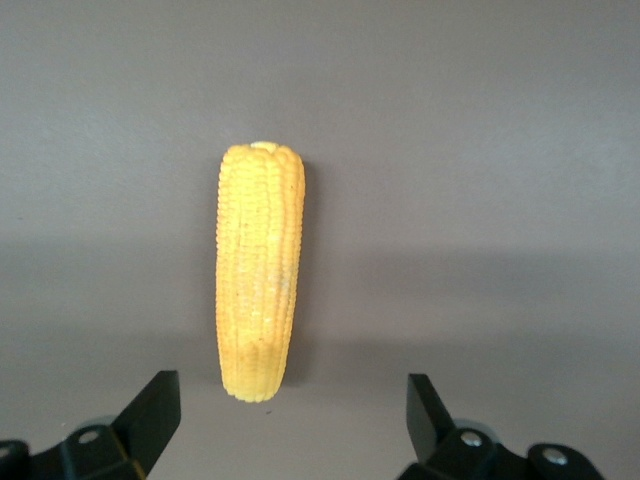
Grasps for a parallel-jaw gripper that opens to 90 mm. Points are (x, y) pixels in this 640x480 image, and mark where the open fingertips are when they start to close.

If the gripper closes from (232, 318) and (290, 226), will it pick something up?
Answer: No

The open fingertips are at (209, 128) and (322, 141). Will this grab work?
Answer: No

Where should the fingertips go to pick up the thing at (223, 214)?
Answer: [[205, 268], [316, 273]]

